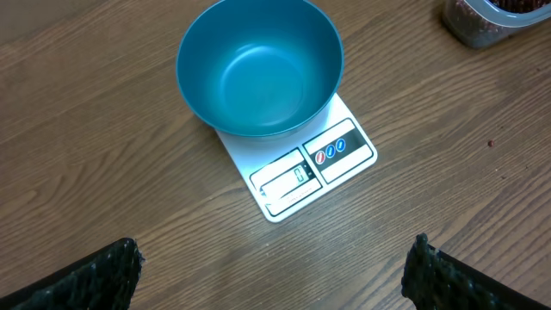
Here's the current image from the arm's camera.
### The point at (475, 149) is how far from the camera in centimeters?
34.1 centimetres

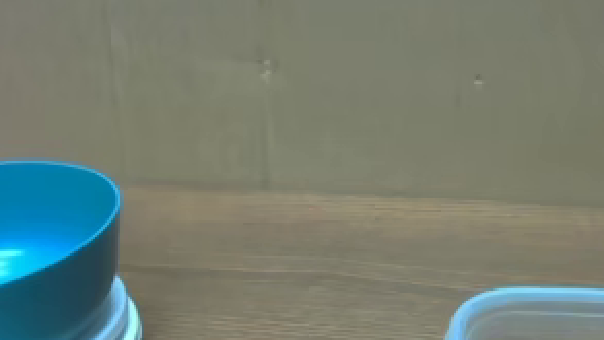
### The point at (66, 157) is how far from the camera in centimeters?
69.8 centimetres

